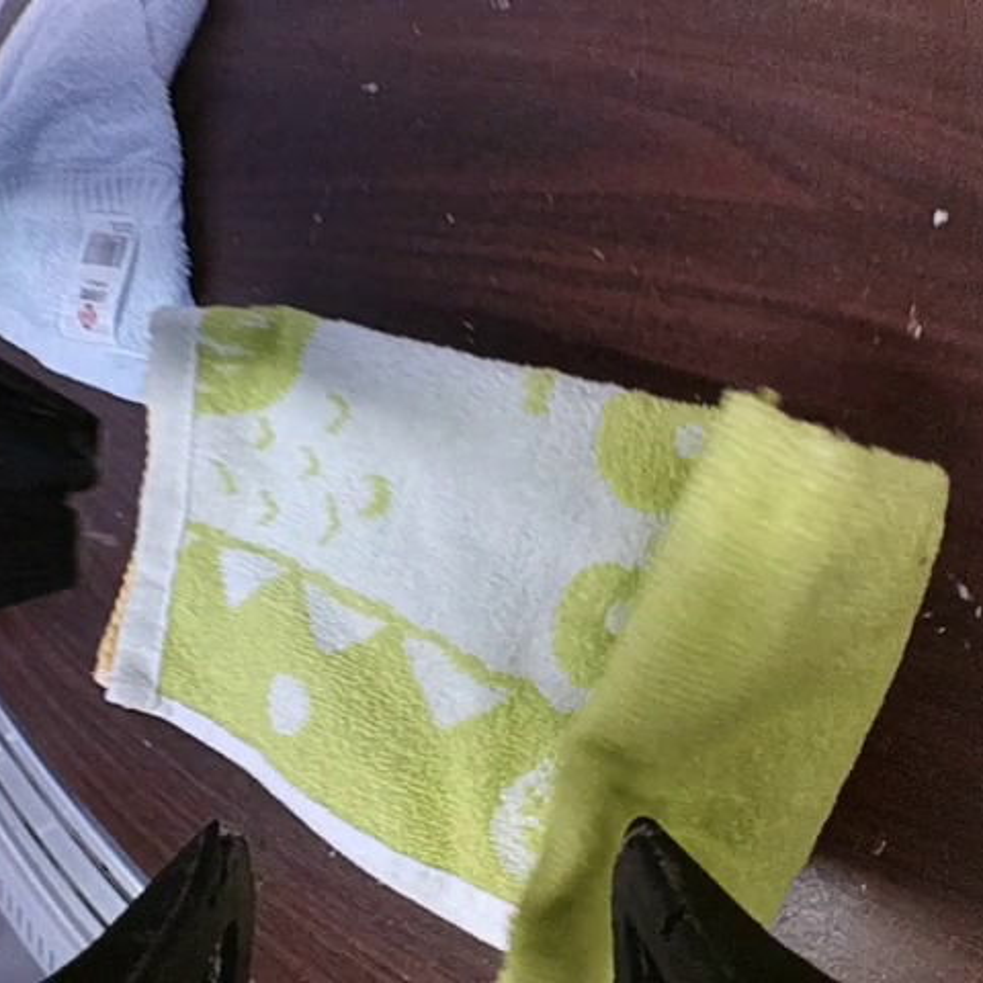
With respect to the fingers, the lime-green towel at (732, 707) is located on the right.
